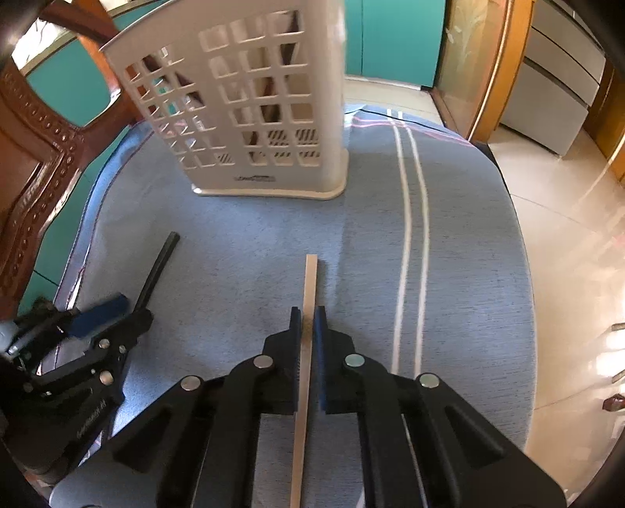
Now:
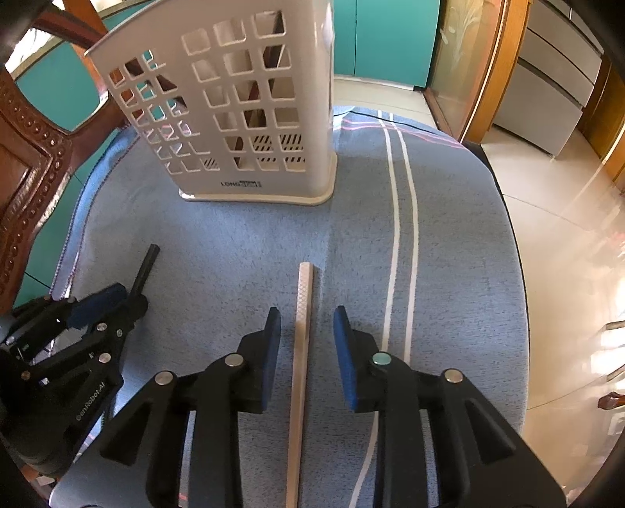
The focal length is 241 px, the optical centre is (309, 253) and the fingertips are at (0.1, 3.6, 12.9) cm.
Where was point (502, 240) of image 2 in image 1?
[511, 234]
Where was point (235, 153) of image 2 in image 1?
[250, 148]
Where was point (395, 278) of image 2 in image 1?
[407, 270]
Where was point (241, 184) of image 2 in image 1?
[255, 179]
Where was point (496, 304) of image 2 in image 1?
[506, 296]
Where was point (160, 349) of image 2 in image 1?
[172, 345]
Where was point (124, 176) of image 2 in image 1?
[136, 171]
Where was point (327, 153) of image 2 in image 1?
[340, 149]
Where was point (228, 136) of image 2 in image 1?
[243, 131]
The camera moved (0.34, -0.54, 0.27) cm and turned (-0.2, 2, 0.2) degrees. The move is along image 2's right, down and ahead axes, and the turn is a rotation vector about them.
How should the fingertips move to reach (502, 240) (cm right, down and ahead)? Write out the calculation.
Match in image 1: (511, 234)
Lens distortion: too large to triangulate
Depth by eye ~ 13.0 cm
Right of the camera ~ 13.8 cm
Down from the camera ~ -0.9 cm
From the fingertips = (right, down, depth) - fingertips = (13.8, -0.9, 13.0) - (0.1, 3.6, 12.9) = (13.7, -4.5, 0.1) cm
Would closing now pinch that exact spot? no
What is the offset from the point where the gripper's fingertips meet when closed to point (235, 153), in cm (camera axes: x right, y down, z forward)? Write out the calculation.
Match in image 1: (250, 148)
Lens distortion: small
Without the rotation = (250, 148) rotated by (0.2, -2, -0.2) degrees = (241, 146)
Disparity in y = 146 - 153 = -7 px, too small to triangulate
Depth by eye ~ 13.5 cm
Right of the camera ~ -4.6 cm
Down from the camera ~ -6.2 cm
From the fingertips = (right, down, depth) - fingertips = (-4.6, -6.2, 13.5) - (0.1, 3.6, 12.9) = (-4.7, -9.8, 0.6) cm
Would closing now pinch that exact spot? no
